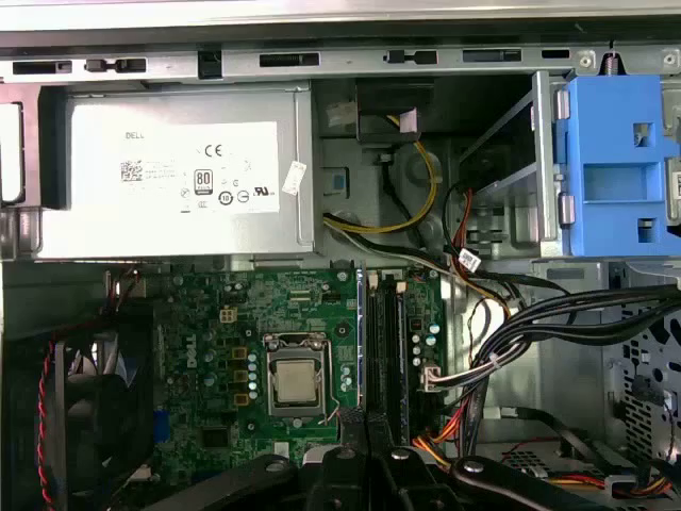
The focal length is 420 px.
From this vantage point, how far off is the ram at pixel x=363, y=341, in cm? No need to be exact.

33cm

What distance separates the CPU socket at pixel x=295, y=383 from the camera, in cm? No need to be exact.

33cm

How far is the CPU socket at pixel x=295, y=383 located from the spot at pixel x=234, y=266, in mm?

105mm

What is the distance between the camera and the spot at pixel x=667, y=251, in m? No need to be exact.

0.18m

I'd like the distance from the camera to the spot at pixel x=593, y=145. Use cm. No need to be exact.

19cm

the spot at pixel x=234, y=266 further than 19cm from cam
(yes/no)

Yes

